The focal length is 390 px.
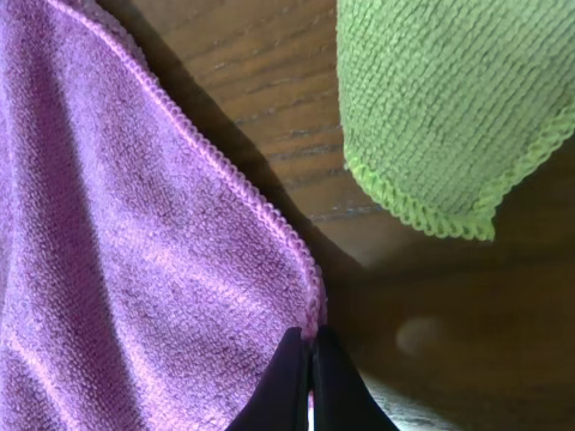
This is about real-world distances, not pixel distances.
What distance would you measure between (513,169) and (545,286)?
2.6 centimetres

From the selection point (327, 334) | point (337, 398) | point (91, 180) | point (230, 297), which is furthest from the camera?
point (91, 180)

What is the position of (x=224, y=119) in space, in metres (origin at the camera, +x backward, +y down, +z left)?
(-0.115, -0.028, 0.018)

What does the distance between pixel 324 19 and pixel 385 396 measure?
96mm

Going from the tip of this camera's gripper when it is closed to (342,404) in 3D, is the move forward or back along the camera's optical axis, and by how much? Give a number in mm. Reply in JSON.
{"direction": "back", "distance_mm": 33}

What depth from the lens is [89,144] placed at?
5.42 inches

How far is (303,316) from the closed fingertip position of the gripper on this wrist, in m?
0.01

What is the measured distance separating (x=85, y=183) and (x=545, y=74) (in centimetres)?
13.8

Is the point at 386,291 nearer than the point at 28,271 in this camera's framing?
Yes

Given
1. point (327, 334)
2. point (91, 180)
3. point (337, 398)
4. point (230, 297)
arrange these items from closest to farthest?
point (337, 398) → point (327, 334) → point (230, 297) → point (91, 180)

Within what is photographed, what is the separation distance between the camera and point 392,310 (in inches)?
3.65

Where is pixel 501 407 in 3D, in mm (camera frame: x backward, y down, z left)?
(-82, 42, -46)

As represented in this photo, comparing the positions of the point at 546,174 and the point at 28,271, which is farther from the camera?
the point at 28,271

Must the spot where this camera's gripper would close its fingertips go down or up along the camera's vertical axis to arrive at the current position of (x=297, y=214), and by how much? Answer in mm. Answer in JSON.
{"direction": "up", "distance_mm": 35}

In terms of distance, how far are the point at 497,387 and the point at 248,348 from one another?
0.06 meters

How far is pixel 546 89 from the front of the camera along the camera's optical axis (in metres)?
0.07

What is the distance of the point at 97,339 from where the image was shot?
13.3 cm

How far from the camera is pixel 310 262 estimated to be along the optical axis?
0.322 ft

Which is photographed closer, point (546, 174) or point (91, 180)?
point (546, 174)

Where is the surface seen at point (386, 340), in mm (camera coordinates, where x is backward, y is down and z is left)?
(-93, 30, -24)

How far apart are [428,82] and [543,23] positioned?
0.072ft

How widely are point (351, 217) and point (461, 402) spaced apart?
0.162 ft

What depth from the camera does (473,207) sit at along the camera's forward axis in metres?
0.07

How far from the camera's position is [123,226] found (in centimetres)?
12.9

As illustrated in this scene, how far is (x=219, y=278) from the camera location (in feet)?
0.36

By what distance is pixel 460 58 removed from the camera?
0.234ft

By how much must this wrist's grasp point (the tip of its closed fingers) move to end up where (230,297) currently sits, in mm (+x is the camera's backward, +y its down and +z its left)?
(-14, -12, 20)
